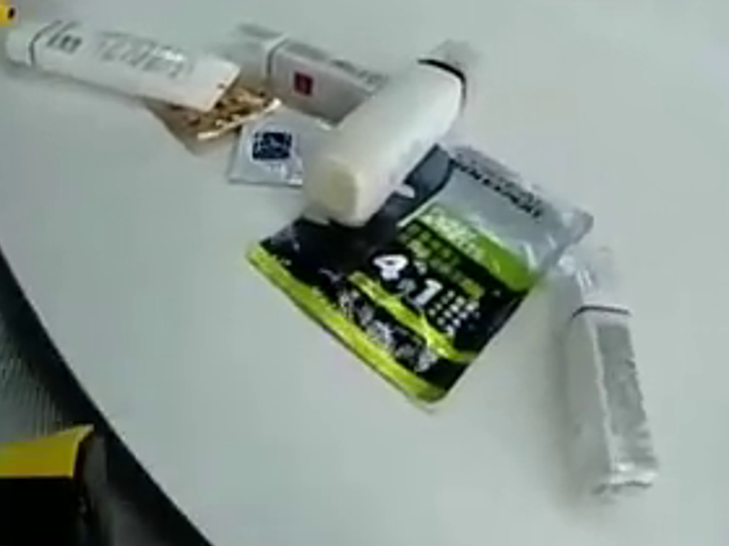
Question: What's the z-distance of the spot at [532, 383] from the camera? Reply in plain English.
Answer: Looks like 23 cm.

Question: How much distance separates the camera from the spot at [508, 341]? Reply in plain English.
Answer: Roughly 25 cm from the viewpoint.

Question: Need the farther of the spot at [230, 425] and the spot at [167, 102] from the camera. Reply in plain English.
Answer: The more distant is the spot at [167, 102].

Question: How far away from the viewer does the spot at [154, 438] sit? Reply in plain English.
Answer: Roughly 20 cm.

